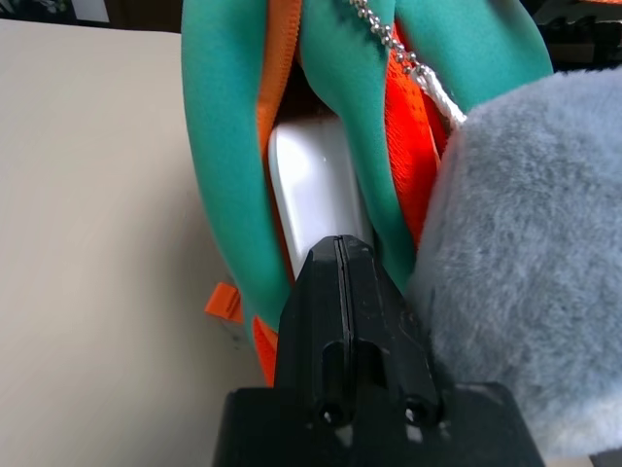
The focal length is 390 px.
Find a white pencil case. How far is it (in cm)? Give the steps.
Pixel: (311, 186)
Opposite edges: (277, 202), (356, 183)
Size in the image = √((356 - 277)² + (202 - 183)²) = 81 px
True size ≈ 2.3 cm
Distance = focal length × true size / size in the image = 390 × 2.3 / 81 = 11.1 cm
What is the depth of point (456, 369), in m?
0.081
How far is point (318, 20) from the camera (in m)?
0.101
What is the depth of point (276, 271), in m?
0.119
